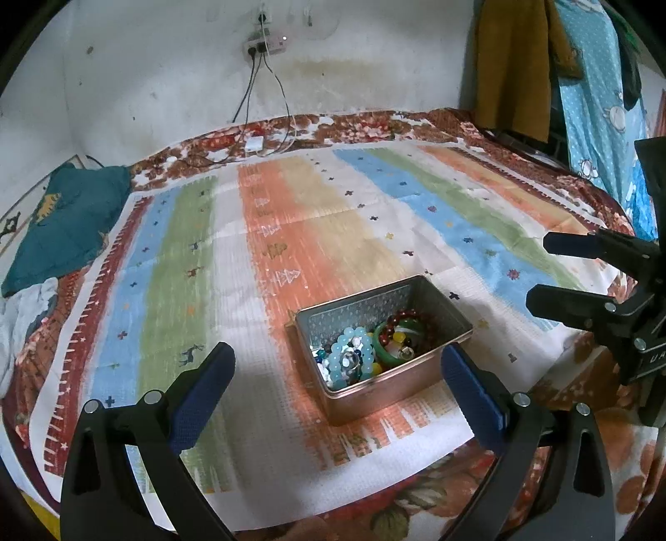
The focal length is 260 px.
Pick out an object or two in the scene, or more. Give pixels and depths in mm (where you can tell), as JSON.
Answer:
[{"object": "floral bedspread", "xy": [375, 125], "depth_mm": 974}, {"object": "teal pillow", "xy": [63, 225]}, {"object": "striped mat", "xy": [312, 233], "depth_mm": 437}, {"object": "green bangle", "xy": [384, 354]}, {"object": "small open metal tin", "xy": [457, 321], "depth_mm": 218}, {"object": "light blue bead bracelet", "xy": [350, 337]}]

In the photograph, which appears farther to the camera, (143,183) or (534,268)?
(143,183)

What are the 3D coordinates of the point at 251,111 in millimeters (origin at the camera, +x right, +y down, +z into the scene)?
(-377, -714, 903)

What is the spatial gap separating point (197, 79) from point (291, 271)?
3.350 feet

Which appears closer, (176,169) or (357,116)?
(176,169)

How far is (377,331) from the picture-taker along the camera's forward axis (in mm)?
266

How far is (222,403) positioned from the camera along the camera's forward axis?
21.3 cm

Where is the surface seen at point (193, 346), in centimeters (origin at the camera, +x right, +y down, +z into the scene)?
(-17.3, 8.6, 26.3)

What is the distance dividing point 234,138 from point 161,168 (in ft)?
1.069

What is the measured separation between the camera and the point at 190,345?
0.264m

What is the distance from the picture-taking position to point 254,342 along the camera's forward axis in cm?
27.3

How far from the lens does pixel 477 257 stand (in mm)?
377

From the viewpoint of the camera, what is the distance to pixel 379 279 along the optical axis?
1.144ft

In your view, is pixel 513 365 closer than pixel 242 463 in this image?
No

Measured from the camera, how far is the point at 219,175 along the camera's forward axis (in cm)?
67.3

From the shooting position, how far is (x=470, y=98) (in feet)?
3.704

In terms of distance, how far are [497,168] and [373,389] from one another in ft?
3.149

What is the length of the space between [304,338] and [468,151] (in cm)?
110.4
